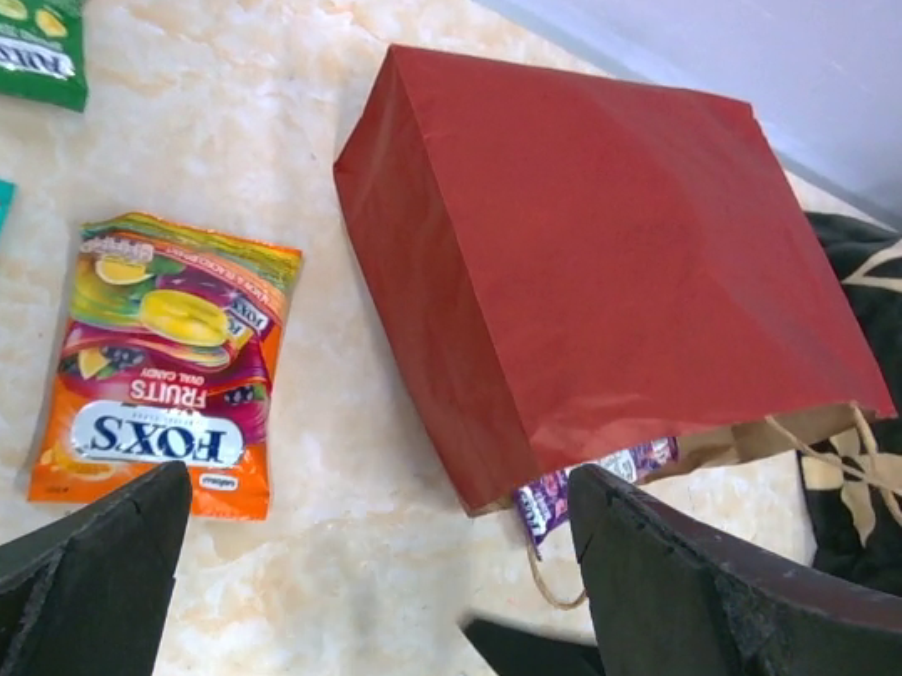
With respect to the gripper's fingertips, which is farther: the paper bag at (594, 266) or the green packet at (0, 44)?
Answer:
green packet
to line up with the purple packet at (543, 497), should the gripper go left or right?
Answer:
right
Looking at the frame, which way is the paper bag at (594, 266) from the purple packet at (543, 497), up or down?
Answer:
up
